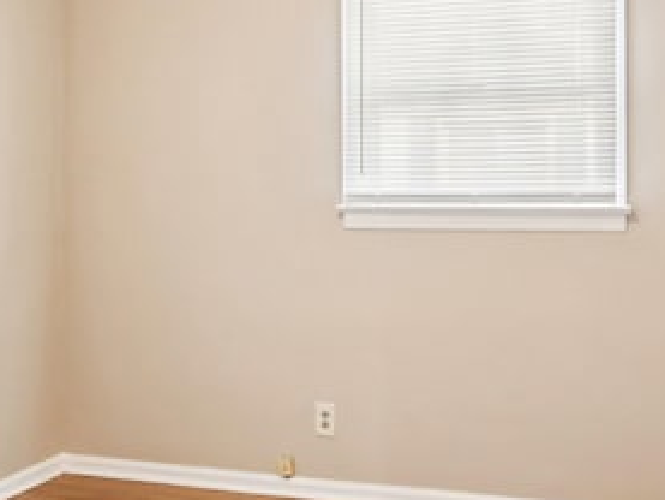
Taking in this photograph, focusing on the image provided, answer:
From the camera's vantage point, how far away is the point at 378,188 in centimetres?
297

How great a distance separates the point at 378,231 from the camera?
298 cm

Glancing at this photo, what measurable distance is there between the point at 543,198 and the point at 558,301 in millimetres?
378

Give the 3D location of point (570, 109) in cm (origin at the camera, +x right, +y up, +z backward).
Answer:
(85, 50, -267)

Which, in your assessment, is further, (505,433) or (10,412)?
(10,412)

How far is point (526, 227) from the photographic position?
9.02ft

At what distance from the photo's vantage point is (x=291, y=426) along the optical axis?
10.4 ft

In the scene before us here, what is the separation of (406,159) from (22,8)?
1.66 metres

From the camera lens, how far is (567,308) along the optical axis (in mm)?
2731

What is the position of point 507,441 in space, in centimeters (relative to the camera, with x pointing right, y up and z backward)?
(66, -70, -285)

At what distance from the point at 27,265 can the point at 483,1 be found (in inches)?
83.1

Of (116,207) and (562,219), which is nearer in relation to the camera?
(562,219)

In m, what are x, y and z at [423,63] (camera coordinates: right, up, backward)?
(0.35, 0.70, -2.87)

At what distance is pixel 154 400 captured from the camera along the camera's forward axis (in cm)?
341

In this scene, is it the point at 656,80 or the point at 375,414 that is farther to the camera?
the point at 375,414

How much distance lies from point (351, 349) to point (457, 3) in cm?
137

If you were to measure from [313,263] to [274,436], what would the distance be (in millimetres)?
710

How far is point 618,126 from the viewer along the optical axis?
260cm

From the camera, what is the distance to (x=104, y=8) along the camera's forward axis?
339 centimetres

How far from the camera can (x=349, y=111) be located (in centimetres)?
298

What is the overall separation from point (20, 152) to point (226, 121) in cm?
83
